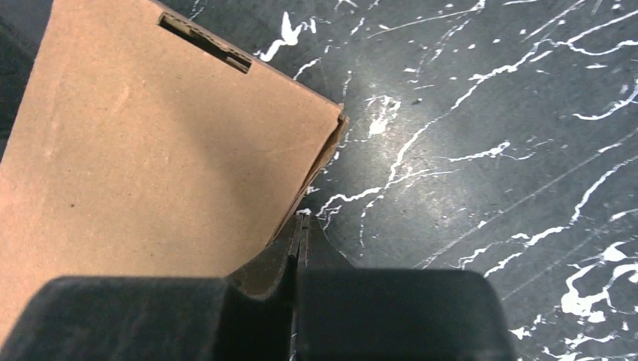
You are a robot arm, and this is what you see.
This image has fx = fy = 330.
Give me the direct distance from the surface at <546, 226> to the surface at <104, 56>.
roughly 19 cm
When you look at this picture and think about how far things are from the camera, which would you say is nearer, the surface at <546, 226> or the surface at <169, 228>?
the surface at <169, 228>
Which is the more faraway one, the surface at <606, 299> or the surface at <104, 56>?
the surface at <606, 299>
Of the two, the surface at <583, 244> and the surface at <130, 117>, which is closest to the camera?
the surface at <130, 117>
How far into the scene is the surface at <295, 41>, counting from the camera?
roughly 14 cm
